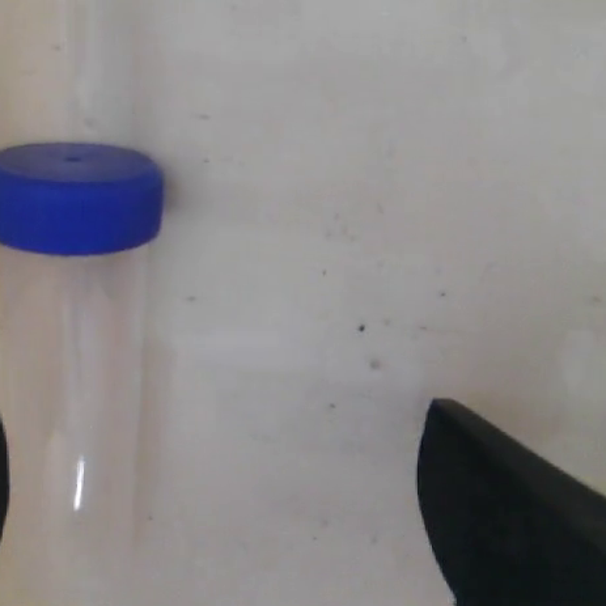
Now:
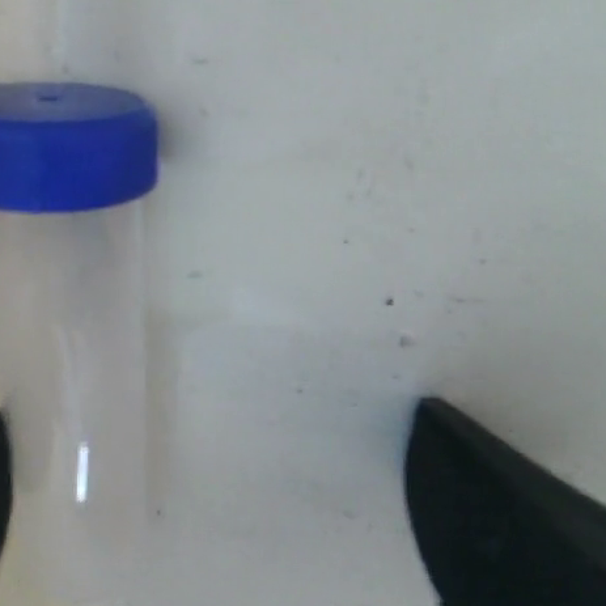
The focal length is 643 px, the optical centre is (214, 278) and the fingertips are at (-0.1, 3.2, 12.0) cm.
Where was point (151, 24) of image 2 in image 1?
[163, 97]
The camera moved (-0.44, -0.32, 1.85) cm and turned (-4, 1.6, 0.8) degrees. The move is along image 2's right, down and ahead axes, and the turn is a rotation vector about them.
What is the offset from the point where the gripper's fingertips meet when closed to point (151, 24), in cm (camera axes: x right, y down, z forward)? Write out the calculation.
Match in image 1: (163, 97)
Lens distortion: small
Corrected for the turn = (163, 97) rotated by (4, -1.6, -0.8) degrees = (141, 48)
Disparity in y = 48 − 24 = 24 px
Pixels from centre = 48 − 278 = -230 px
Depth = (focal length × move down − pixels from centre × move ahead) ÷ disparity = (643 × (-0.32) − (-230) × 1.85) ÷ 24 = (-205.76 − (-425.5)) ÷ 24 = 219.74 ÷ 24 = 9.2 cm
Right of the camera = (x − centre x) × depth ÷ focal length = (151 − 214) × 9.2 ÷ 643 = -0.9 cm
Down from the camera = (y − centre y) × depth ÷ focal length = (24 − 278) × 9.2 ÷ 643 = -3.6 cm
From the fingertips = (right, down, depth) − fingertips = (-0.9, -3.6, 9.2) − (-0.1, 3.2, 12.0) = (-0.8, -6.8, -2.8) cm
Between the fingers? no
